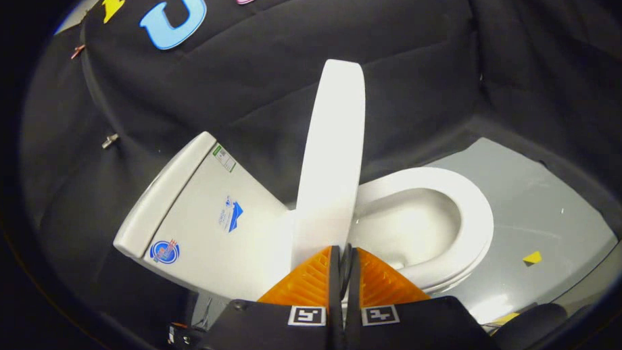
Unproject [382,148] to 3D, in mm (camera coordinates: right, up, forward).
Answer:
(307, 131, 916)

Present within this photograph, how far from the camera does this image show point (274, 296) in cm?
9.0

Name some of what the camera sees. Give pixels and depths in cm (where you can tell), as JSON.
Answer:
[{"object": "small yellow marker", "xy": [532, 257]}, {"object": "white tank", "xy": [203, 223], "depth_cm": 32.8}, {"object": "white toilet lid", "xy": [332, 162]}, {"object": "grey floor", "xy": [548, 203]}]

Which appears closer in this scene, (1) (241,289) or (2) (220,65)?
(1) (241,289)

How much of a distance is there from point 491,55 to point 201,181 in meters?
1.100

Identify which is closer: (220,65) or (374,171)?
(220,65)

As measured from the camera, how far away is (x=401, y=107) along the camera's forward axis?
0.785m

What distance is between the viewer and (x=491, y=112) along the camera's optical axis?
758mm

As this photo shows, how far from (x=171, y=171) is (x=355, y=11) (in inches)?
29.13

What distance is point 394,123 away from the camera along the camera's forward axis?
83.5cm

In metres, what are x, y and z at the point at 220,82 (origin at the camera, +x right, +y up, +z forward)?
(-0.342, 0.372, 0.693)

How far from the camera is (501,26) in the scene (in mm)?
389

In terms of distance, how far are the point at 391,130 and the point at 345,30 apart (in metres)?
0.496

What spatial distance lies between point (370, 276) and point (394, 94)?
2.670 ft

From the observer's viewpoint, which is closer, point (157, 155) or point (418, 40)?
point (418, 40)

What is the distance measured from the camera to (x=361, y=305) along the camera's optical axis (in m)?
0.079

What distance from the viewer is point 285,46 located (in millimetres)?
617

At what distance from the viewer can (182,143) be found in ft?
2.829
